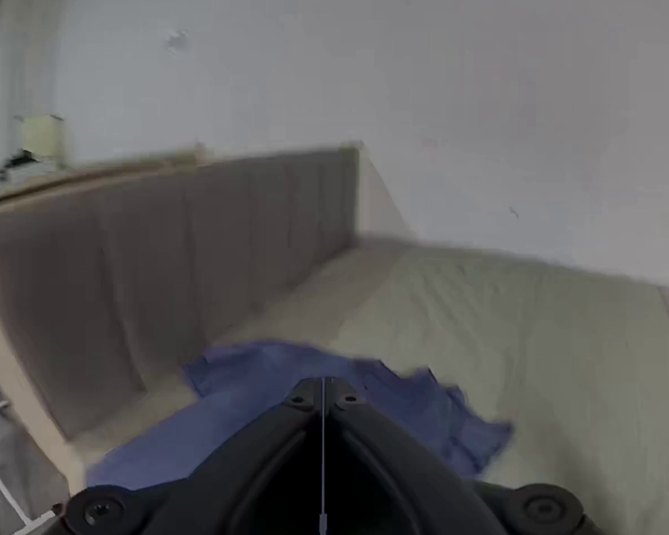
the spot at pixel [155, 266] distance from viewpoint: 45.8 cm.
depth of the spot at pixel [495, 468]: 34.2 cm.
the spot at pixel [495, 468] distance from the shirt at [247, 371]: 41.4 cm.
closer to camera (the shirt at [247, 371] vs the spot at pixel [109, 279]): The spot at pixel [109, 279].
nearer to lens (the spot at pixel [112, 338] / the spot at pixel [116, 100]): The spot at pixel [112, 338].
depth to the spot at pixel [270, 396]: 46.2 cm.
